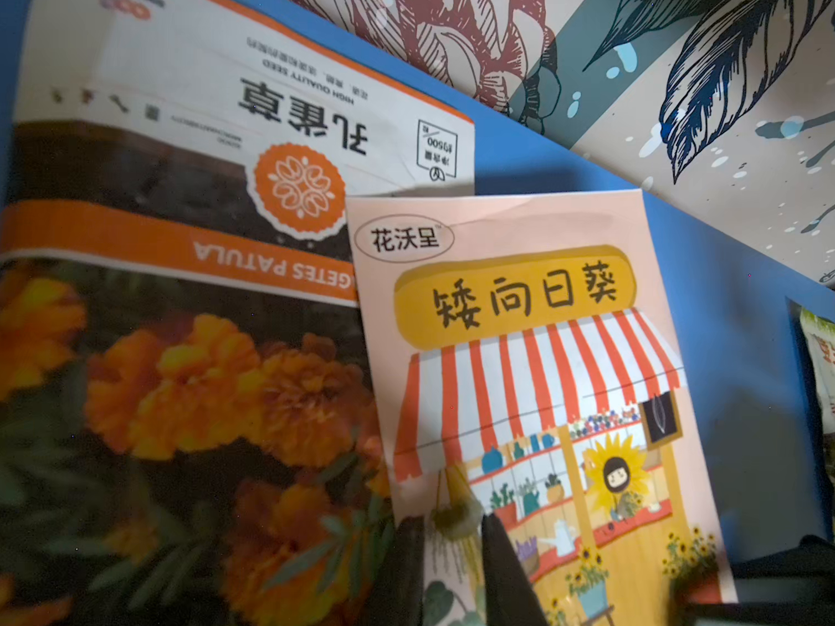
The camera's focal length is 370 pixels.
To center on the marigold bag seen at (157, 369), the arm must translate left.
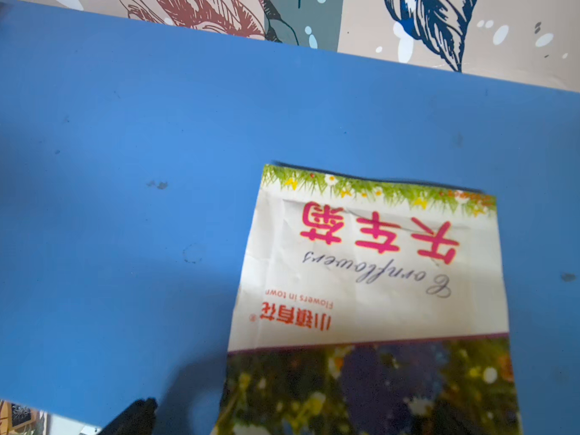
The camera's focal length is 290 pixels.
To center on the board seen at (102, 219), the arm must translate left.
